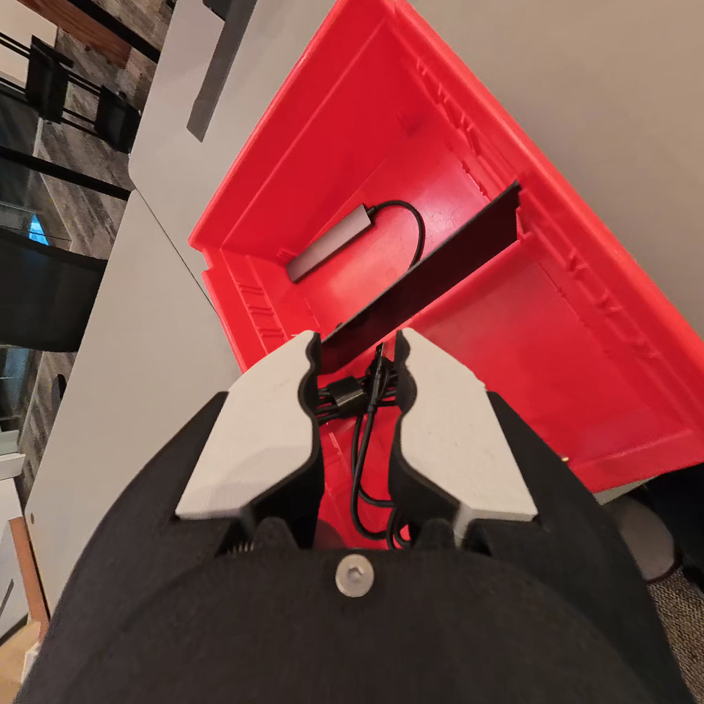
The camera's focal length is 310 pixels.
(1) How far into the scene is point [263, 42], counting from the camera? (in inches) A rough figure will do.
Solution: Its depth is about 14 inches.
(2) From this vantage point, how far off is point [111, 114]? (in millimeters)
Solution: About 1884 millimeters.
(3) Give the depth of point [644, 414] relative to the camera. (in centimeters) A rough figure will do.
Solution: Estimated at 18 centimeters.
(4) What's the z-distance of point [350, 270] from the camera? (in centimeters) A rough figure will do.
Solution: Estimated at 30 centimeters.
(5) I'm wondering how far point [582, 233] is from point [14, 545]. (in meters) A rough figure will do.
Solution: I get 1.63 meters.
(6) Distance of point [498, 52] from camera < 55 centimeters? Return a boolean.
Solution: True
